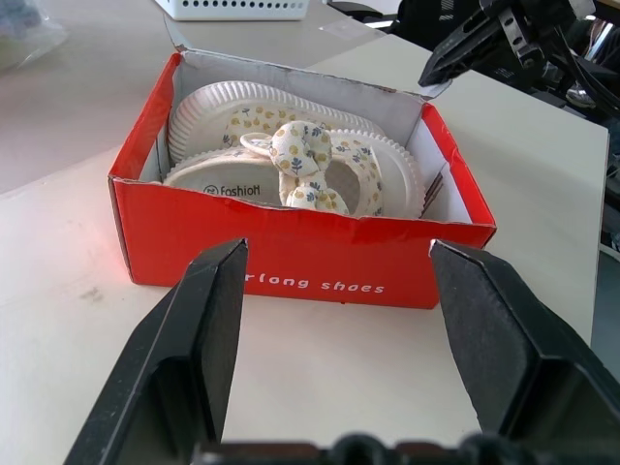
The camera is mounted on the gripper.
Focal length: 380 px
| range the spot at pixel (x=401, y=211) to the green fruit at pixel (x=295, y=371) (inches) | not visible |
